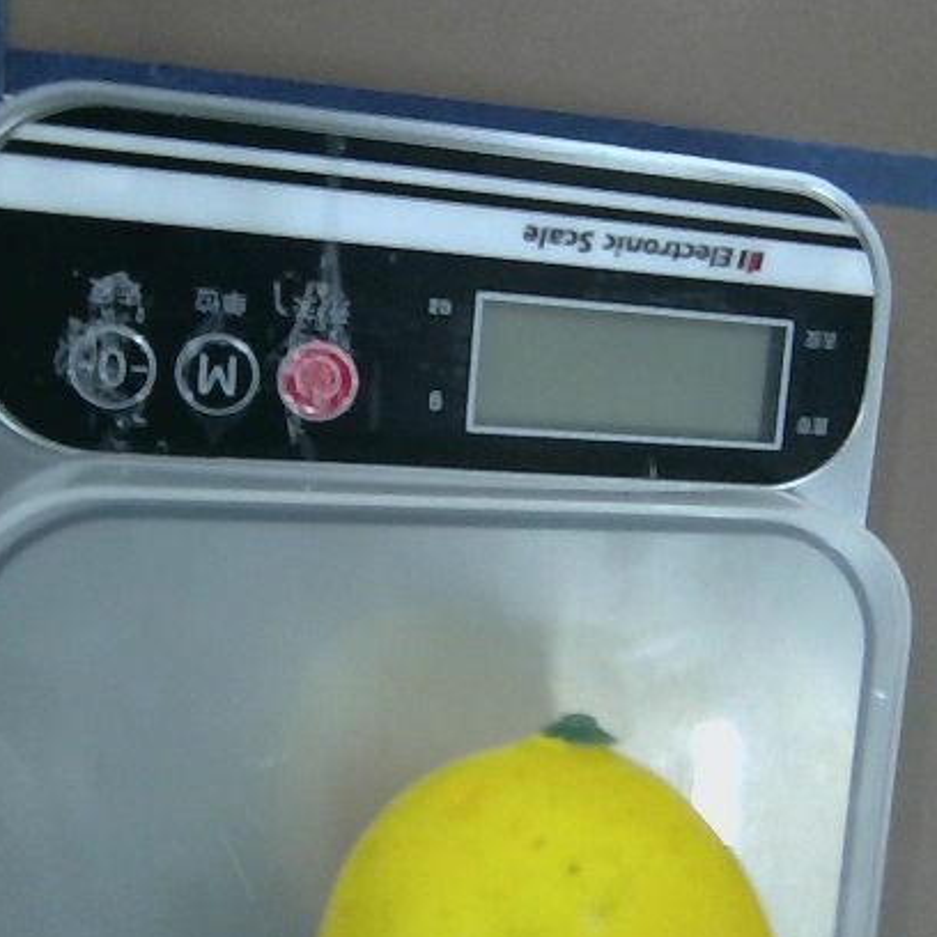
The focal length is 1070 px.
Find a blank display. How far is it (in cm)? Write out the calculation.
Pixel: (635, 370)
Edges: (622, 441), (635, 306)
Apparent size = sqrt((635 - 622)**2 + (441 - 306)**2) = 136 px
Real size ~ 2.3 cm
Depth = focal length * real size / apparent size = 1070 * 2.3 / 136 = 18.1 cm
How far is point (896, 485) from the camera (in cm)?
21.2
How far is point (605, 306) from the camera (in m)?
0.180
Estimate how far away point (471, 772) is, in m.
0.153
